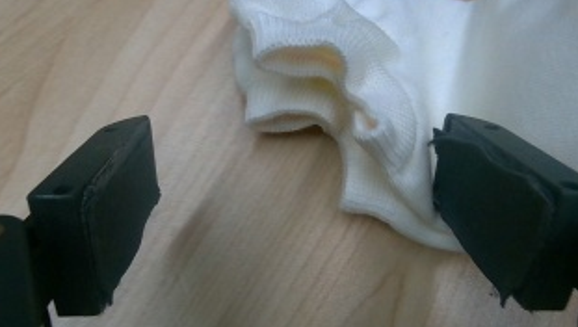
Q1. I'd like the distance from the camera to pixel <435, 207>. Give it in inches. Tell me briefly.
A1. 4 in.

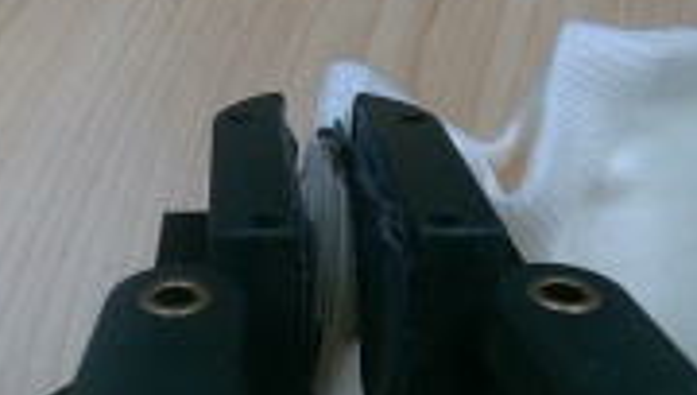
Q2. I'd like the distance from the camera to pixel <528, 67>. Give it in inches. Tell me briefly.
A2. 8 in.

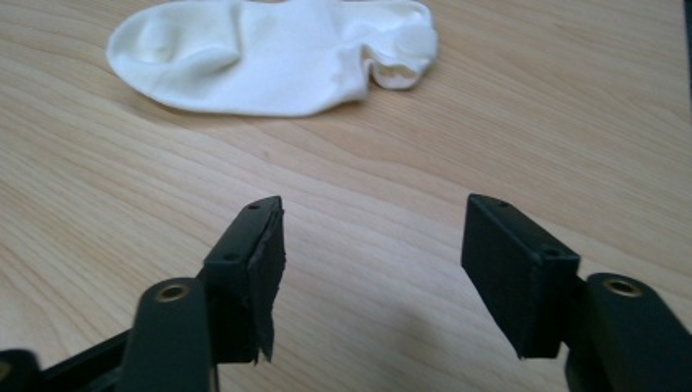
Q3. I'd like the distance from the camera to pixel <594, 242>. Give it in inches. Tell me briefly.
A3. 6 in.

